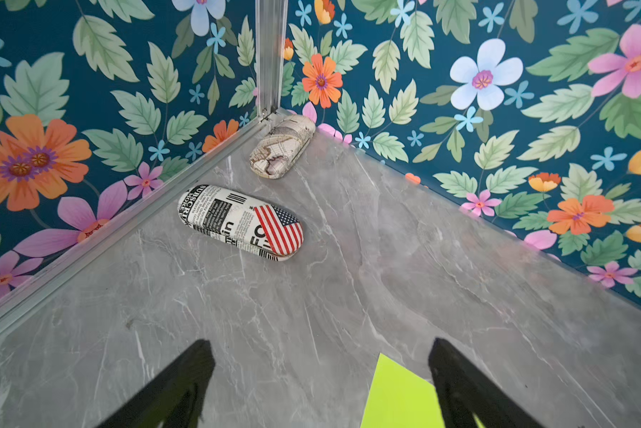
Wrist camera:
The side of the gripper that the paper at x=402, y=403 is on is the right.
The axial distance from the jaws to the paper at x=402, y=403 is 8.5 centimetres.
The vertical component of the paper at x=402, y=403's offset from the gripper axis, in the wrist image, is 20.4 centimetres down.
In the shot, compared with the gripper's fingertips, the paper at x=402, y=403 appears lower.
